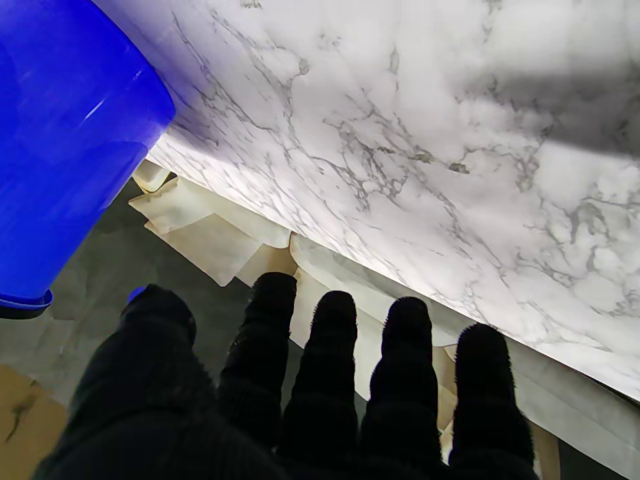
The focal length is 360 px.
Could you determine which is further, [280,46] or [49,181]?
[49,181]

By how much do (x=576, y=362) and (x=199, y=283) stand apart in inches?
28.92

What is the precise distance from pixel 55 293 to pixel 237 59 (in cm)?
94.8

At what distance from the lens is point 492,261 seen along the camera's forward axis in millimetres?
315

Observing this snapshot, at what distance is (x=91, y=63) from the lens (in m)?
0.338

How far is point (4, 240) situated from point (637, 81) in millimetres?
448

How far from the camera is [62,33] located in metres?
0.321

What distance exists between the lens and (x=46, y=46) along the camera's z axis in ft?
1.033

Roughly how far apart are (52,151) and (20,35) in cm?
9.7

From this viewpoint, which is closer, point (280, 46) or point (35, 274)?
point (280, 46)

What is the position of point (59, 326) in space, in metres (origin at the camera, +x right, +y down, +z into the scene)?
(-0.652, 0.215, 0.874)

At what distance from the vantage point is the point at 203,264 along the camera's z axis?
34.59 inches

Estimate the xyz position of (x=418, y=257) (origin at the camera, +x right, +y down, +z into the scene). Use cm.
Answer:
(10.7, 2.0, 40.1)

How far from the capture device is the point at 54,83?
1.051 ft

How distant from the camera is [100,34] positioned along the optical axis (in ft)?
1.115

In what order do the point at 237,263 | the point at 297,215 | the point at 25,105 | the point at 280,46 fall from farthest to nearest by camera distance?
the point at 237,263 → the point at 297,215 → the point at 25,105 → the point at 280,46

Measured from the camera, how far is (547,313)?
0.336 metres

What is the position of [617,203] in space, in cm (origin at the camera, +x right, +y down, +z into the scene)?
(15.3, -1.8, 19.2)

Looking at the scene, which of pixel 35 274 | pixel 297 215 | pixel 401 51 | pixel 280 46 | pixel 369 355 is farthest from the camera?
pixel 369 355

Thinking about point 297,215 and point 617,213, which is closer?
point 617,213

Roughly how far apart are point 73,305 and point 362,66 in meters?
0.979

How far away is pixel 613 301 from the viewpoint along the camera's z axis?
26.2cm

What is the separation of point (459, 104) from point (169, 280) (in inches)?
32.62
